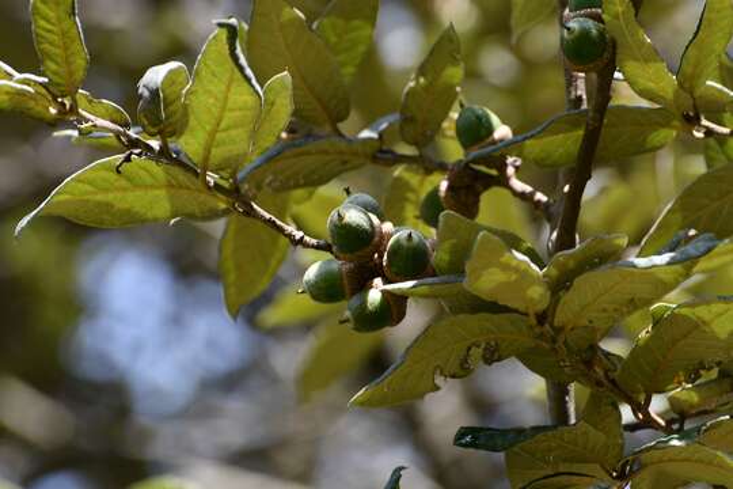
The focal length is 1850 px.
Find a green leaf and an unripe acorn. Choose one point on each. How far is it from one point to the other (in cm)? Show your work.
Green leaf: at (130, 194), depth ~ 46.3 cm
Unripe acorn: at (335, 280), depth ~ 45.2 cm
Offset across the image ~ 5.6 cm
Depth offset = 46.3 - 45.2 = 1.1 cm
Straight-line distance = sqrt(offset across the image**2 + depth offset**2) = sqrt(5.6**2 + 1.1**2) = 5.7 cm
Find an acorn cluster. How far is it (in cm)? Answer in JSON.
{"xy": [368, 264], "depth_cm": 45.4}
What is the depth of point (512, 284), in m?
0.411
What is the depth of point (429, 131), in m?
0.520
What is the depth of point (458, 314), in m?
0.428
